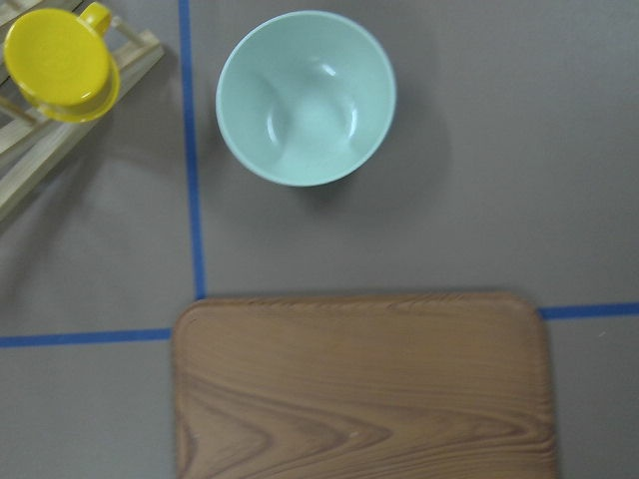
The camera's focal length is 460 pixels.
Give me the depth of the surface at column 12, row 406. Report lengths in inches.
16.5 in.
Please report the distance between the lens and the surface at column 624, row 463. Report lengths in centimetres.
35.0 cm or so.
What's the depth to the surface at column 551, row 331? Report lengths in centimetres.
Around 36.3 cm.
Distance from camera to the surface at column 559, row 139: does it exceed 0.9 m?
no
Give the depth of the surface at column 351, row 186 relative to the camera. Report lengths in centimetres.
I'd estimate 39.4 cm.
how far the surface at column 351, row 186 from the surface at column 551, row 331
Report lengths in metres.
Approximately 0.197 m.
